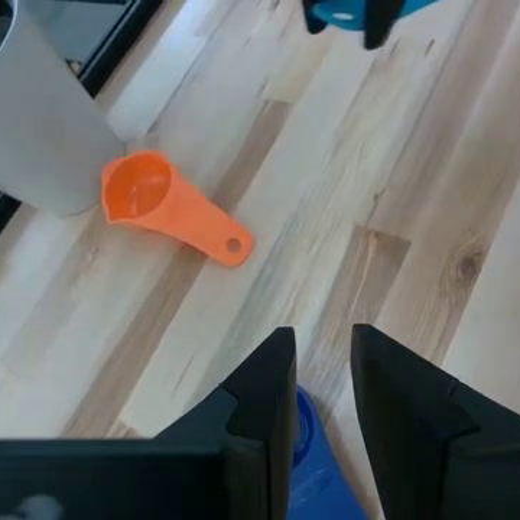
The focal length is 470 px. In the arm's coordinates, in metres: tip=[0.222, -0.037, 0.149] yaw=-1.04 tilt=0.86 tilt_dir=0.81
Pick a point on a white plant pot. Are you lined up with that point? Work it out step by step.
White plant pot: pixel (22, 135)
Where the gripper would land if it went straight down: (394, 432)
Gap right in the image: about -0.230 m
Gap up in the image: about 0.197 m
Image right, in the arm's axes = (cos(yaw), sin(yaw)) = (cos(-1.04), sin(-1.04)) = (0.506, -0.862)
Image up, in the arm's axes = (-sin(yaw), cos(yaw)) = (0.862, 0.506)
Move = gap right * image right + gap up * image up = -0.230 * (0.506, -0.862) + 0.197 * (0.862, 0.506) = (0.053, 0.298) m
Target = tip + move = (0.222, -0.037) + (0.053, 0.298) = (0.275, 0.261) m
Distance to move = sqrt(0.053^2 + 0.298^2) = 0.303 m
Lined up (within 0.02 m)? 0.303 >= 0.02, so no
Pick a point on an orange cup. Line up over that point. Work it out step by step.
Orange cup: pixel (150, 200)
Where the gripper would land if it went straight down: (394, 432)
Gap right in the image: about -0.173 m
Gap up in the image: about 0.184 m
Image right, in the arm's axes = (cos(yaw), sin(yaw)) = (cos(-1.04), sin(-1.04)) = (0.506, -0.862)
Image up, in the arm's axes = (-sin(yaw), cos(yaw)) = (0.862, 0.506)
Move = gap right * image right + gap up * image up = -0.173 * (0.506, -0.862) + 0.184 * (0.862, 0.506) = (0.071, 0.242) m
Target = tip + move = (0.222, -0.037) + (0.071, 0.242) = (0.293, 0.205) m
Distance to move = sqrt(0.071^2 + 0.242^2) = 0.252 m
Lined up before the move (within 0.02 m)? 0.252 >= 0.02, so no
